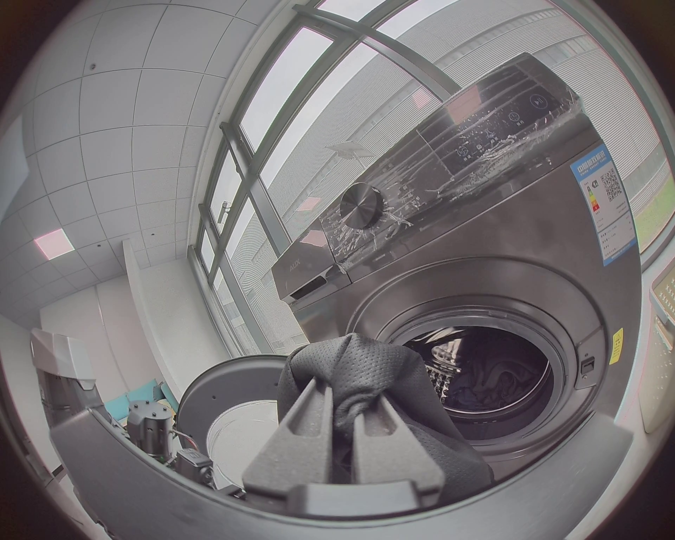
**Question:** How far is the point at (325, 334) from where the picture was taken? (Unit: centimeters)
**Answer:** Roughly 36.7 cm from the viewpoint.

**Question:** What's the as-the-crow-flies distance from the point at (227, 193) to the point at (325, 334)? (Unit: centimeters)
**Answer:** About 238.7 cm apart.

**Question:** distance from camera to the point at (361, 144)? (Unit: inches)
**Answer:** I'd say 37.5 in.

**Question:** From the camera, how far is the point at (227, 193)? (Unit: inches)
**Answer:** 78.3 in from the camera.

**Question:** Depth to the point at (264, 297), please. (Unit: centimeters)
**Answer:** That's 210.3 cm.

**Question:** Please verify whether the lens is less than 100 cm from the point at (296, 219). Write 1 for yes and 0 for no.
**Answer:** 0

